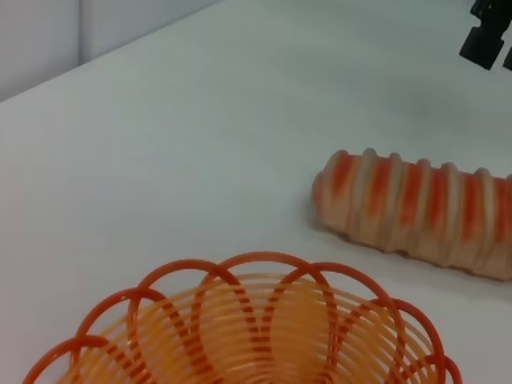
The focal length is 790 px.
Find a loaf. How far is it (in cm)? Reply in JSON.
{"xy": [453, 216], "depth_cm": 39.5}
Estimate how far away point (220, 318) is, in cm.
32.0
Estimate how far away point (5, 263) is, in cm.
37.4
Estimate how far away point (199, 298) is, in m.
0.318
